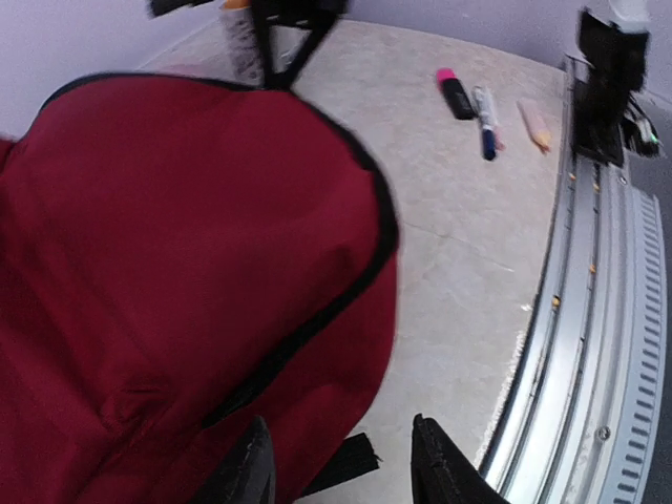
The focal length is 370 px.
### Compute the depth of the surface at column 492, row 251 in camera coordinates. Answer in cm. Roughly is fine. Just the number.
29

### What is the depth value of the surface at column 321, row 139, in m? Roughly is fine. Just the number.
0.20

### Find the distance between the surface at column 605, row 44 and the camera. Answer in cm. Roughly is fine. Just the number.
29

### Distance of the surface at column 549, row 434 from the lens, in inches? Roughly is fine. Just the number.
8

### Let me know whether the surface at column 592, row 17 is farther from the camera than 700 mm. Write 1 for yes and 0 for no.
0

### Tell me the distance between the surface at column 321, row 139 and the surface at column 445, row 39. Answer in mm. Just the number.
493

